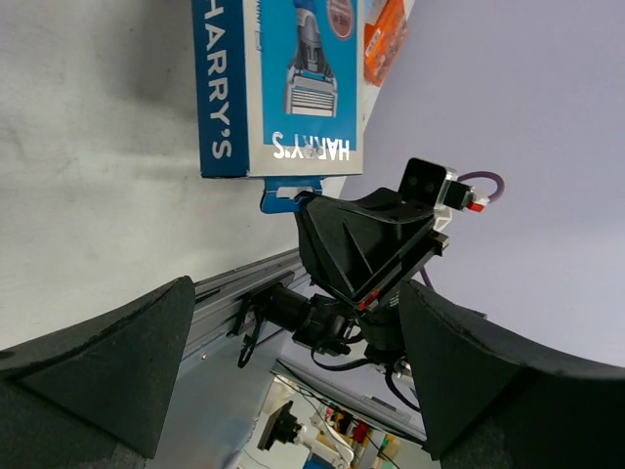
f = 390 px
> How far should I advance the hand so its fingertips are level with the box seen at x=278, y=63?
10.0 cm
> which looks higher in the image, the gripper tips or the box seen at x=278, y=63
The box seen at x=278, y=63
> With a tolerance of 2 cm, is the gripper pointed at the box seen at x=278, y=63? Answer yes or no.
No
